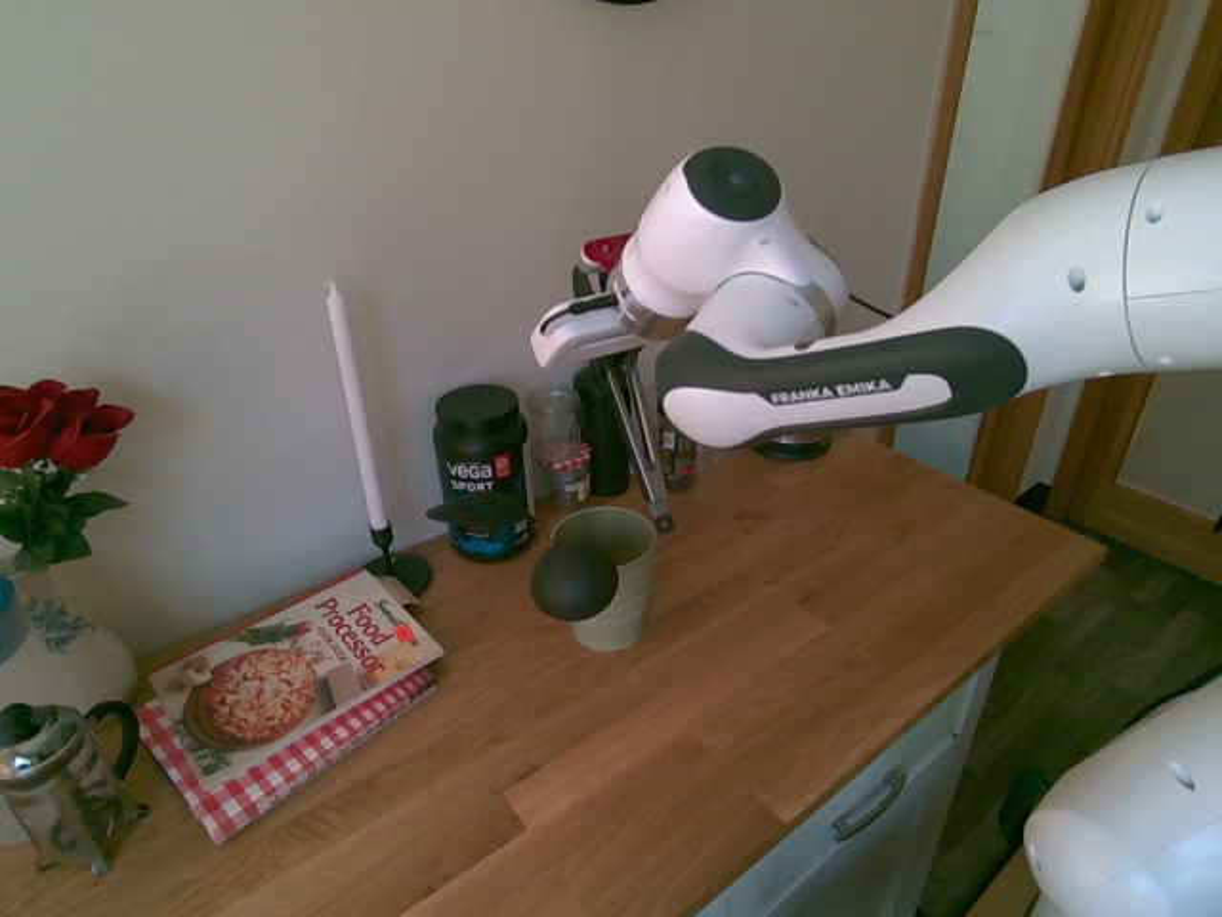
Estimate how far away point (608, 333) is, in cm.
67.7
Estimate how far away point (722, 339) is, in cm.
53.8
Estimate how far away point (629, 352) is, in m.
0.781
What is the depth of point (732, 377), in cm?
51.5
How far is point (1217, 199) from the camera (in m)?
0.348
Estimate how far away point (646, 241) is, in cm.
57.3
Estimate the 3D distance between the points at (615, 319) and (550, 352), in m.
0.066
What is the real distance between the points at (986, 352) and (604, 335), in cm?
34.5
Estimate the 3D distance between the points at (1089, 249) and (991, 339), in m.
0.061
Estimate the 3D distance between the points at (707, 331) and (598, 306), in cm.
13.6
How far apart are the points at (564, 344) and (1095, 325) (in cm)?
40.5
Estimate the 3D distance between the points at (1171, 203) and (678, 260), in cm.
29.3
